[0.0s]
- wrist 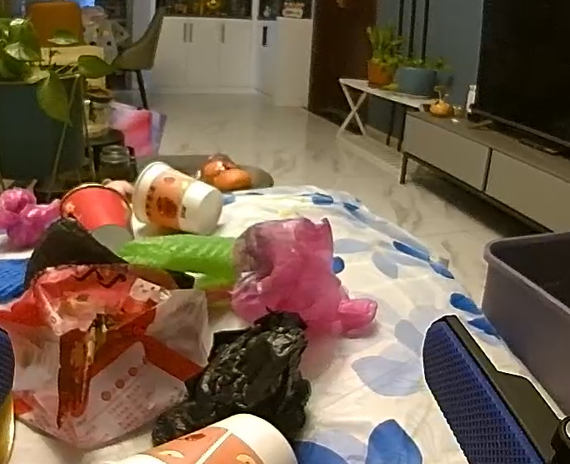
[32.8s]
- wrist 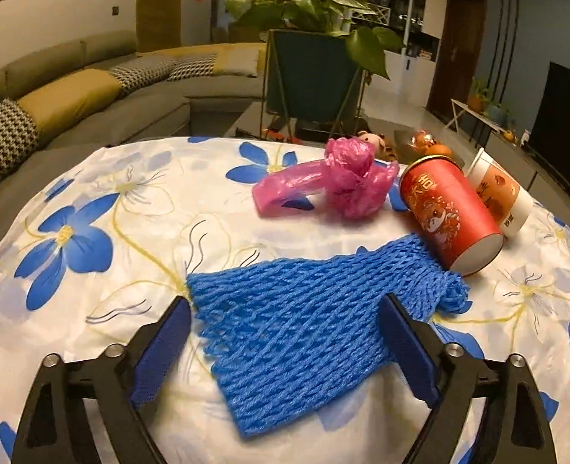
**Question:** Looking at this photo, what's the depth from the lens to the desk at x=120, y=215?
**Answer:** Around 152 mm

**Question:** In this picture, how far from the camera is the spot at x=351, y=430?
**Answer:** Around 84 mm

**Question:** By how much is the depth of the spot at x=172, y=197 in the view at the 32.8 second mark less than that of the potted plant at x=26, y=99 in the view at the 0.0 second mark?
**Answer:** 462 mm

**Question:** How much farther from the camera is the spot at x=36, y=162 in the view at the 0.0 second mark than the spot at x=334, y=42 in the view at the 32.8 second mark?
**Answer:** 396 mm

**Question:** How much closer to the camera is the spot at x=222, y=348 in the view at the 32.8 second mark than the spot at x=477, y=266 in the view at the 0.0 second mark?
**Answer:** 1722 mm

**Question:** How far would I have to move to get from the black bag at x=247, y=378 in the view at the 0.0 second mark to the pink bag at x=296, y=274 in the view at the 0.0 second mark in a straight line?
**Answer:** Around 83 mm

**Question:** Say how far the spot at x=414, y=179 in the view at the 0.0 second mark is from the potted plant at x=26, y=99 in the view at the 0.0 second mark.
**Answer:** Around 2366 mm

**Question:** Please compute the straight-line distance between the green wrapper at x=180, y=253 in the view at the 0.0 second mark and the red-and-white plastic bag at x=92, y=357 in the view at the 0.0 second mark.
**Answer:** Around 114 mm

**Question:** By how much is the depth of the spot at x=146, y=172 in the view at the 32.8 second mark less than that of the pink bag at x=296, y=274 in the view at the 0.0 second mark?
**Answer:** 126 mm

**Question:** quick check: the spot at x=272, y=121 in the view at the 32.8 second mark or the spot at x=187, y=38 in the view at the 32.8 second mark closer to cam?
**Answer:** The spot at x=272, y=121 in the view at the 32.8 second mark

